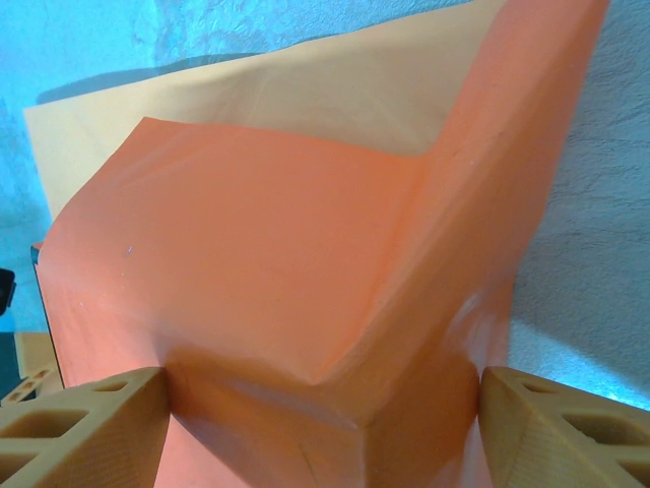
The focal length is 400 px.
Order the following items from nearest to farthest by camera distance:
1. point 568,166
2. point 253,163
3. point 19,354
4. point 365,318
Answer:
point 365,318 < point 568,166 < point 253,163 < point 19,354

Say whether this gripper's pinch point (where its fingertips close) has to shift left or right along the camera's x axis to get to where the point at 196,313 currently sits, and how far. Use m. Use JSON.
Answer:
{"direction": "left", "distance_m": 0.028}

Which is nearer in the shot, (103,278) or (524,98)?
(524,98)

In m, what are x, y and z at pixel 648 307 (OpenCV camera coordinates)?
(0.072, 0.015, 0.088)

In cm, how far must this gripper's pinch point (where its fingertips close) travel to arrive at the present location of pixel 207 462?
3.6

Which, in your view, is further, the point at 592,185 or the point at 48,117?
the point at 48,117

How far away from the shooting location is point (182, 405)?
0.094 metres

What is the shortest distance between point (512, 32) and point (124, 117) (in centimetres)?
20.1

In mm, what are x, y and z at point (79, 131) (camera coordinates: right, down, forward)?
(-160, -72, 261)

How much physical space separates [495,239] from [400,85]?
0.053 metres

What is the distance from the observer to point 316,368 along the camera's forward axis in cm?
6.8

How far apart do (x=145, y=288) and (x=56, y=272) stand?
0.159 feet

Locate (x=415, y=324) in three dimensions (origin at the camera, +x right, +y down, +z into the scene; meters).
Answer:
(0.017, 0.015, 0.072)

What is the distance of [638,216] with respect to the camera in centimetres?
8.5

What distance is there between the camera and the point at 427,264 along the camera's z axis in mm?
74

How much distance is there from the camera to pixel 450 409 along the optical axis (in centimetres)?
8.7

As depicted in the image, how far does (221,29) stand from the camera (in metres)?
0.153

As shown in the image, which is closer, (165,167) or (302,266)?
(302,266)

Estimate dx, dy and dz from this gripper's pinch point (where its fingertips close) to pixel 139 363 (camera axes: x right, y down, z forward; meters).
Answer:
(-0.047, -0.003, 0.008)

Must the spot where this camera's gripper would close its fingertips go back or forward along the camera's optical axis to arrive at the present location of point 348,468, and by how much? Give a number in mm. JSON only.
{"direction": "back", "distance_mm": 26}

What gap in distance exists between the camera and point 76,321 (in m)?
0.123

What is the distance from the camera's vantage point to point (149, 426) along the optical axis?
0.276 ft

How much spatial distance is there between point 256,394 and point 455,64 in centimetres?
9.1

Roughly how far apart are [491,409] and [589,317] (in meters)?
0.034

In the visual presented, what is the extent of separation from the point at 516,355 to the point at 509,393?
0.035m

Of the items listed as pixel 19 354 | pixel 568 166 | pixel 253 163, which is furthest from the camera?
pixel 19 354

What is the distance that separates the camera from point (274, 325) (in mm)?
77
